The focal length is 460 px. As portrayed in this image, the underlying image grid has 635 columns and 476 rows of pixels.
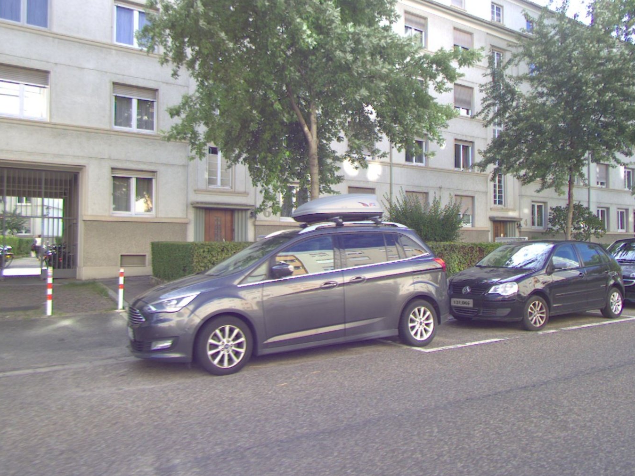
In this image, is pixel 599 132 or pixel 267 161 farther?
pixel 599 132

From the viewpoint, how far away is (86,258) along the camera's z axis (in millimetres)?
16034

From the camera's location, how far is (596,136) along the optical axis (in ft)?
47.9

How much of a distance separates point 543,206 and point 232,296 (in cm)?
2945

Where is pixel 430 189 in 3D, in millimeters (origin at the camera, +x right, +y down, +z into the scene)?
(6028, -2488, 24753)

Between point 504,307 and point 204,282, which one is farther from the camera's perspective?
point 504,307

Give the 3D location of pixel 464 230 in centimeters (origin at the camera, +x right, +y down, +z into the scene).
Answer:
(822, -38, 2606)

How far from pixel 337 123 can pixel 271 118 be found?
1.66 metres

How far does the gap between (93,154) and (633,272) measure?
16.3 m

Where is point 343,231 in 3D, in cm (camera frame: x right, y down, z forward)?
(35, -9, 626)

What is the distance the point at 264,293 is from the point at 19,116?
14.0 metres

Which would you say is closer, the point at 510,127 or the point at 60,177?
the point at 510,127

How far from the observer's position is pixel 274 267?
5.36m

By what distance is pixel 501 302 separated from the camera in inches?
295

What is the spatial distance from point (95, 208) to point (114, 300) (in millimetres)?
6775

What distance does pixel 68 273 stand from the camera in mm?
16333

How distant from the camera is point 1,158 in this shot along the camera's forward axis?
1490cm

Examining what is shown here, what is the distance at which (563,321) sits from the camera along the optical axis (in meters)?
8.01

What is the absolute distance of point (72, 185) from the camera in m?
18.0

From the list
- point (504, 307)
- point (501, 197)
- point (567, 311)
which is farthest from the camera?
point (501, 197)

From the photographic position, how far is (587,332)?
720 cm

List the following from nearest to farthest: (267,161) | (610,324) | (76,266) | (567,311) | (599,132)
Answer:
(610,324) < (567,311) < (267,161) < (599,132) < (76,266)

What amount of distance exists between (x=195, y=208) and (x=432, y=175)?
1294cm
